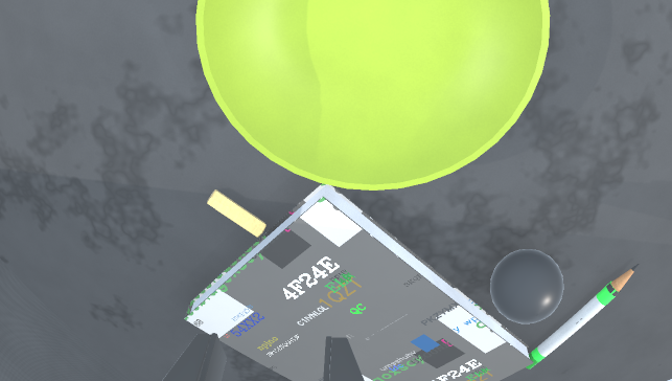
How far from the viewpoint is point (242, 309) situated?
0.873 ft

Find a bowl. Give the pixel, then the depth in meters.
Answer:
[372,57], 0.188 meters

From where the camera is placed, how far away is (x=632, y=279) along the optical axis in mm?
257

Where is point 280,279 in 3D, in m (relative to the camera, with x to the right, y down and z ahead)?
(-0.031, 0.050, 0.249)

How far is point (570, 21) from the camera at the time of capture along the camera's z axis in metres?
0.173

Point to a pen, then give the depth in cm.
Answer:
(580, 317), 26.8 cm

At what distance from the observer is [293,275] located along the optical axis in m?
0.247

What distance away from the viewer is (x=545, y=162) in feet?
0.703

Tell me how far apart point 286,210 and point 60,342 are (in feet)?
1.375

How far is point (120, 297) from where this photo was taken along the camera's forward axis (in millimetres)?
295

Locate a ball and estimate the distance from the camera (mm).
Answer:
(527, 286), 215 mm

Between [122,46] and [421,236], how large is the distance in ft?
0.607

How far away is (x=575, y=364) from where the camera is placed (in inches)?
12.31

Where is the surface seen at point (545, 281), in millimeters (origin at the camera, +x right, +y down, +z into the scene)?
(108, 47, 214)

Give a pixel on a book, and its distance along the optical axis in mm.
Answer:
(362, 301), 255 mm

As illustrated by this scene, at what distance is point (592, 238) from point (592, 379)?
0.580 feet

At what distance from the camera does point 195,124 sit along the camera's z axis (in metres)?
0.216

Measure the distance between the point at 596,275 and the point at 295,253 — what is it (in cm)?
19.3
